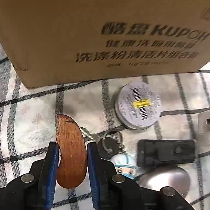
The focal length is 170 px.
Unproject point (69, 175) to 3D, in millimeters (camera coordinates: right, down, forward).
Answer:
(-23, 50, 108)

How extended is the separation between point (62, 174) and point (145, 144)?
0.275 ft

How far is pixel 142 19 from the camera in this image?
0.313 feet

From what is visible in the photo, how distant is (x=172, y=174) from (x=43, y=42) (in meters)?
0.158

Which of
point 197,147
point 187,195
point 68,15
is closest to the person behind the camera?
point 68,15

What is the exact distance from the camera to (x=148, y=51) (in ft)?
0.455

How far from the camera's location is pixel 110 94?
0.183 metres

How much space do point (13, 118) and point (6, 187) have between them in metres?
0.109

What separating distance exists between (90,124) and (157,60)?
9.4 cm

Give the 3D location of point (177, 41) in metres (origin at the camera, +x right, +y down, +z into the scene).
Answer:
(0.065, -0.054, 0.129)

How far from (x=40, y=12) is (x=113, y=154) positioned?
13.8 centimetres

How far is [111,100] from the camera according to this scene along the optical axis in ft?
0.595

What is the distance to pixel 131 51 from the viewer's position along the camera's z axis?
13.4cm

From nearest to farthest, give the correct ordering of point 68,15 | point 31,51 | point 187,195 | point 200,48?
point 68,15 → point 31,51 → point 200,48 → point 187,195

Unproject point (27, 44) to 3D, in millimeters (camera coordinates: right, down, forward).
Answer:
(-48, -40, 94)

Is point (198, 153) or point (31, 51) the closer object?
point (31, 51)

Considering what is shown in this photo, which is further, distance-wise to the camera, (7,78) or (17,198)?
(7,78)

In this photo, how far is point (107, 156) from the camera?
15.9cm

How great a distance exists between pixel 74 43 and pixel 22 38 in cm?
3.5

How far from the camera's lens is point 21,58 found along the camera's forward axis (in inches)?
4.21

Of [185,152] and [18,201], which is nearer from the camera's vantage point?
[18,201]

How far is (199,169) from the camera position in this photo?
0.180m

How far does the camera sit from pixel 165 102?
195 millimetres
